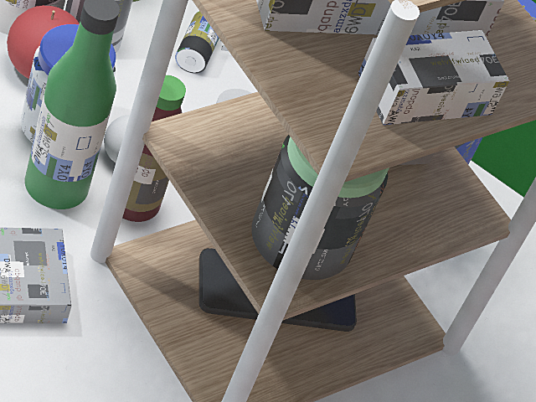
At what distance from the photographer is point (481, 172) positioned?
1.748 metres

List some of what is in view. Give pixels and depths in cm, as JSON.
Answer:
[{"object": "bottle", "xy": [74, 112], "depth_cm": 148.1}]

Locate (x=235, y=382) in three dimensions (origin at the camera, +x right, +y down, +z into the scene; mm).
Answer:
(-26, 145, 1388)

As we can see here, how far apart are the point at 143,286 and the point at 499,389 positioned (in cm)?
33.8

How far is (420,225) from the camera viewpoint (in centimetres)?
143.7

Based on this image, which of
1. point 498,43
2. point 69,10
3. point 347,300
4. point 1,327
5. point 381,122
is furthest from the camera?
point 69,10

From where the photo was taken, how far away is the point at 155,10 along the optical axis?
177.7 centimetres

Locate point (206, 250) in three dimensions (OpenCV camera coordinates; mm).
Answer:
(-56, 45, 1573)

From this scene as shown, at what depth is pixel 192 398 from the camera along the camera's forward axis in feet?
4.864

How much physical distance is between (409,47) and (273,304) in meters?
0.219

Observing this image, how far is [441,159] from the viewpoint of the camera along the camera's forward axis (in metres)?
1.493

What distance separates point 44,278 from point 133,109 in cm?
18.5

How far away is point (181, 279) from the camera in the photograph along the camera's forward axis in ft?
5.104

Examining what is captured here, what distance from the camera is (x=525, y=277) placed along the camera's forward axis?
1673mm

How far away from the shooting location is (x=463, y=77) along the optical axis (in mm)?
1252

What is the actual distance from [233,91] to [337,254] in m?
0.376

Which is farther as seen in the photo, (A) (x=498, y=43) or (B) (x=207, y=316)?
(B) (x=207, y=316)

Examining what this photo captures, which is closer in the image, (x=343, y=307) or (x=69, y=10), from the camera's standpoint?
(x=343, y=307)
